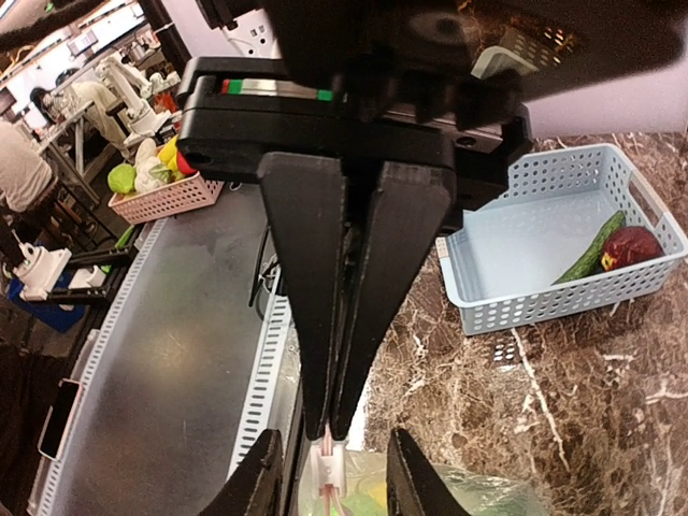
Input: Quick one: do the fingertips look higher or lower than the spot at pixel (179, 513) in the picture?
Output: In the picture, the fingertips appear higher than the spot at pixel (179, 513).
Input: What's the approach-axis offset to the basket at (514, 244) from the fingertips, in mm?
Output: Around 351 mm forward.
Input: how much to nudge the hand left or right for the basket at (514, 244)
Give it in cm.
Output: 23.6 cm right to line up with the basket at (514, 244).
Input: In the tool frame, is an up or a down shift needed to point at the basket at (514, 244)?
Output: For pointing at the basket at (514, 244), the required vertical shift in gripper coordinates is down.
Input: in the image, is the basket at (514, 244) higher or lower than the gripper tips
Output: The basket at (514, 244) is higher in the image.
